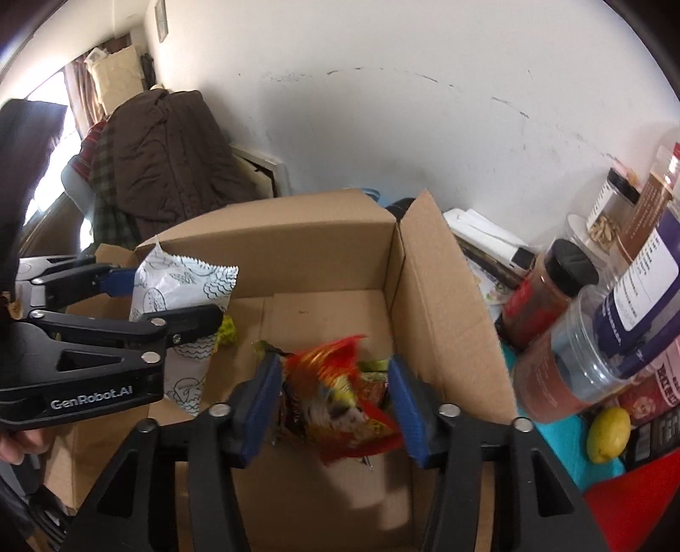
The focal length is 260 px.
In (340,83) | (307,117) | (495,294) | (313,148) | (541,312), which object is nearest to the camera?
(541,312)

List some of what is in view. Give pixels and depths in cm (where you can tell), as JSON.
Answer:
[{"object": "jars", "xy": [565, 340]}, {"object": "cardboard box", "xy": [323, 263], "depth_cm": 21.9}, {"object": "red snack packet", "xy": [340, 399], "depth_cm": 12.3}, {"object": "small yellow-green sweet", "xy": [228, 331], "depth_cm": 21.1}]

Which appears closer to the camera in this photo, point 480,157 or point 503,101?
point 503,101

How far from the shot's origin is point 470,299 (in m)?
0.10

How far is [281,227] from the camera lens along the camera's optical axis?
0.19m

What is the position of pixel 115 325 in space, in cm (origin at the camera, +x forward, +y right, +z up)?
(7.9, -9.0, -1.4)

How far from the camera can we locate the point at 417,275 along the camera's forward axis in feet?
0.50

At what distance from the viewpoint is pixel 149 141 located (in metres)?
0.44

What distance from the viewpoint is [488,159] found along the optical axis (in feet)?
0.88

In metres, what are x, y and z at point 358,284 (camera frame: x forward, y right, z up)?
(0.243, 0.021, 0.005)

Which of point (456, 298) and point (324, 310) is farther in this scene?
point (324, 310)

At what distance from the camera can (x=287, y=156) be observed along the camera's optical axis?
2.085ft

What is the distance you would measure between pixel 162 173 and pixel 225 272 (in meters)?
0.59

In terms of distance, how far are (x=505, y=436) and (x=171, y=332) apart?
139 mm

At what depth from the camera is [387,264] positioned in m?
0.22

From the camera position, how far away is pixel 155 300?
117mm

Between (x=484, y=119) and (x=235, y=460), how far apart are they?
38.2 centimetres

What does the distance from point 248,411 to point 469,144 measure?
14.55 inches
